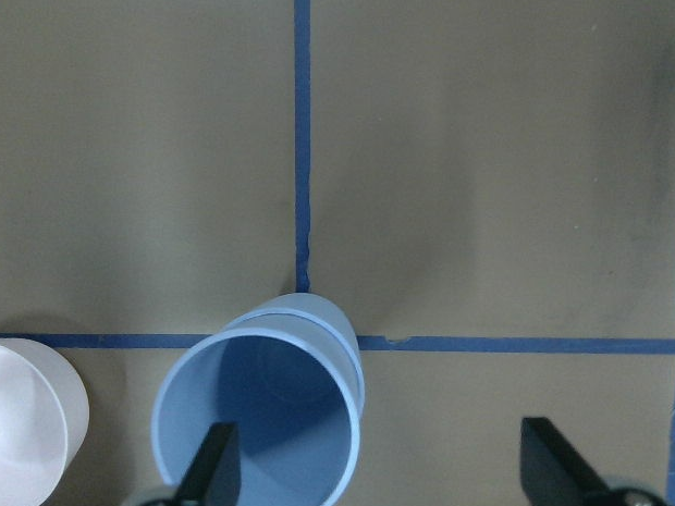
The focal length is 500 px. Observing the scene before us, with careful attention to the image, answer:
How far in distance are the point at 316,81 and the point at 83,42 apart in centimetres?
15.3

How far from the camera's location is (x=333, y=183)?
0.319 meters

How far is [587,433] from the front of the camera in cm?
32.4

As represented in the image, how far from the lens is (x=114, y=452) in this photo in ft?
1.147

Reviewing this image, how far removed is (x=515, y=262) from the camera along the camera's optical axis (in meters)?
0.315

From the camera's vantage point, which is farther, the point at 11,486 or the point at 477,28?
the point at 11,486

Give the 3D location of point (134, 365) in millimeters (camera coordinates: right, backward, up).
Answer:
(-137, -343, -76)

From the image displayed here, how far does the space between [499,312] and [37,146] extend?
32.0 centimetres

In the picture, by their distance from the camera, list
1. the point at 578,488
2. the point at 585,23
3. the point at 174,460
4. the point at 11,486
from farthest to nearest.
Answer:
1. the point at 11,486
2. the point at 585,23
3. the point at 174,460
4. the point at 578,488

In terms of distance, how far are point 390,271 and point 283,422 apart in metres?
0.112

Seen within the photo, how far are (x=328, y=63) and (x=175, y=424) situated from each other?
22.2 centimetres

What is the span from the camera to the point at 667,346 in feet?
1.027

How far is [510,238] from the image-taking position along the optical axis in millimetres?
314

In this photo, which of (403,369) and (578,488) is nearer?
(578,488)

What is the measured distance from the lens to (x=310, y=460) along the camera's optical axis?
249mm

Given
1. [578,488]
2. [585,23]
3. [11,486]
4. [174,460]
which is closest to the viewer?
[578,488]

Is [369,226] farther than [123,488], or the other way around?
[123,488]

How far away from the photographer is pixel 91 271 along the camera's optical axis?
339 mm

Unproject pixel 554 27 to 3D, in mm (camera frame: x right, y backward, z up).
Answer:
(130, -298, 135)

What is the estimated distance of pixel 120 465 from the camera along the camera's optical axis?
35.0cm

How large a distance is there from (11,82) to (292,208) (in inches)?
7.98

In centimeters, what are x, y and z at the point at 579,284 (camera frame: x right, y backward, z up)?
(15.2, -31.3, -2.0)

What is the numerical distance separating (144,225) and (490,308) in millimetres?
231
